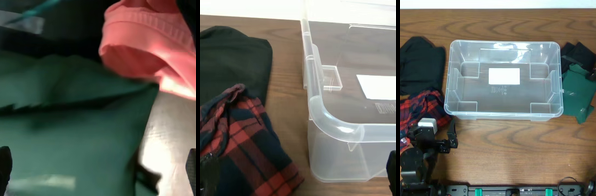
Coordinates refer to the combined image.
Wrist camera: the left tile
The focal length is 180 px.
In the photo, does the pink cloth near <155, 44> appear to the left of the hand? (yes/no) no
How far ahead of the fingertips, in the direction they point, is the pink cloth near <155, 44> (mm)? 53 mm
Tell me whether the hand should shift up or down, as the wrist camera sees it, to point at the pink cloth near <155, 44>. up
